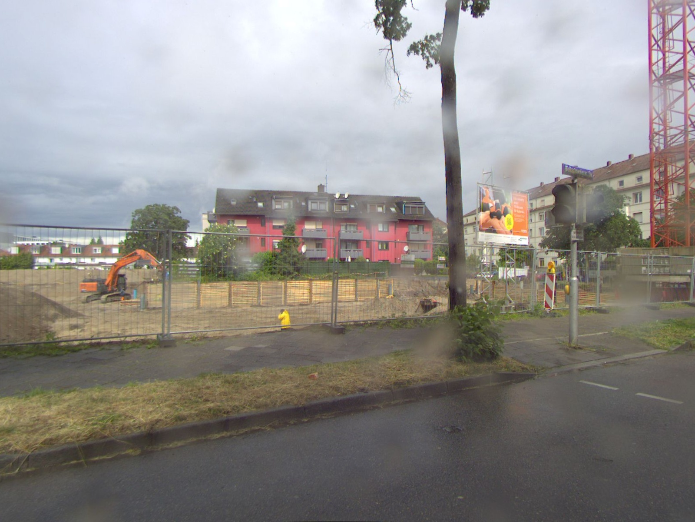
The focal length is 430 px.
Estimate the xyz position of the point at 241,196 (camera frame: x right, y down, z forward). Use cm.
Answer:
(-1597, -929, 6385)

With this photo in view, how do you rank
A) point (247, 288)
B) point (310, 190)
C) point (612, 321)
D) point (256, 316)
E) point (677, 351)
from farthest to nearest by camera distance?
point (310, 190), point (247, 288), point (256, 316), point (612, 321), point (677, 351)

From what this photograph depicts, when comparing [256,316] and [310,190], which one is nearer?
[256,316]

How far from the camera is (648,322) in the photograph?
10.4m

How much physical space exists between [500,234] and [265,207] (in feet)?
164

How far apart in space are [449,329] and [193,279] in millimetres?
38028

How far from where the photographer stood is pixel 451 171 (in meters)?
6.82

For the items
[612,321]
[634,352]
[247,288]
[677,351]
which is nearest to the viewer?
[634,352]

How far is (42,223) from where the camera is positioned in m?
6.63

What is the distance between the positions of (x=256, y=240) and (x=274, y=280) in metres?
18.2

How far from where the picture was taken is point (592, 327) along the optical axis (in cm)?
1003

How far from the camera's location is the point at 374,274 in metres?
52.2

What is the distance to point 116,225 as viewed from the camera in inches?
280

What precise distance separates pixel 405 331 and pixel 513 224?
948 centimetres

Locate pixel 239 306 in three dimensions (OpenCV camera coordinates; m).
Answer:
(-10.06, 4.09, 39.34)

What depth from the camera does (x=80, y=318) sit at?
29566mm

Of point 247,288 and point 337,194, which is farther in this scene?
point 337,194

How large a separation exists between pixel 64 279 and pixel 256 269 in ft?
138

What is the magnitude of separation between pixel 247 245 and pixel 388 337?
55367 millimetres

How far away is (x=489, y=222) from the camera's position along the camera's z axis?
15.8 metres

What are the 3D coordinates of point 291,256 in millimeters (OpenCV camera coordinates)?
(-6327, -504, 47740)

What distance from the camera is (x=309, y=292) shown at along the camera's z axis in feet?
155

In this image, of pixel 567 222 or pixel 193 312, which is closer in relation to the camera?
pixel 567 222
